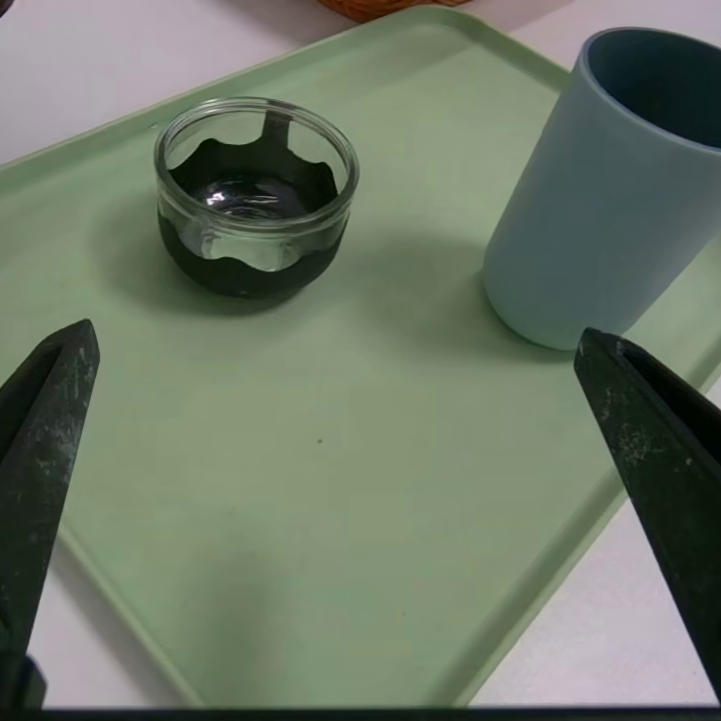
- How broad is the tumbler at pixel (626, 190)? [centimeters]
= 6.5
- How do the cup at pixel (254, 200) and the tumbler at pixel (626, 190) compare, which is closer to the camera?
= tumbler
- Distance, the cup at pixel (254, 200) to the tumbler at pixel (626, 190)? [centimeters]
= 14.3
